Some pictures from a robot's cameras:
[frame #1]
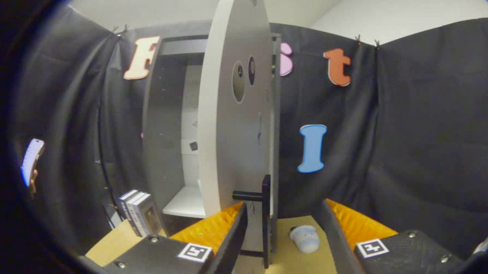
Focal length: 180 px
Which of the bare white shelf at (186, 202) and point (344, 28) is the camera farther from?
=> point (344, 28)
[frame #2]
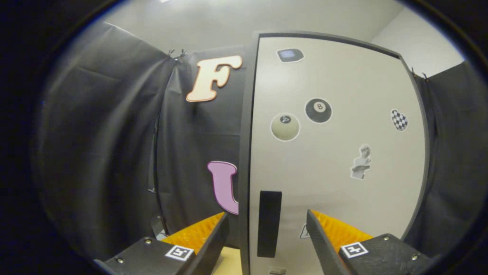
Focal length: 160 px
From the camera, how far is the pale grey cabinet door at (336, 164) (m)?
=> 0.205
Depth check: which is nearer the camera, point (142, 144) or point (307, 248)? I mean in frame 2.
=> point (307, 248)
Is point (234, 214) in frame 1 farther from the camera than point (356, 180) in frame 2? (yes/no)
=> no
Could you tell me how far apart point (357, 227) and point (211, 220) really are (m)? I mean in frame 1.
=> 0.103
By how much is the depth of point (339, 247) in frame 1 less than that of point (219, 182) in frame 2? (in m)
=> 0.550
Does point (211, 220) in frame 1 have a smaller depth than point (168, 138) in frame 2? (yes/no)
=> yes
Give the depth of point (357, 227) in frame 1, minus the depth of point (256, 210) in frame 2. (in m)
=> -0.136
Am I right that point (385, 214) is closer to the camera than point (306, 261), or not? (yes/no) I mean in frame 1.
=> no
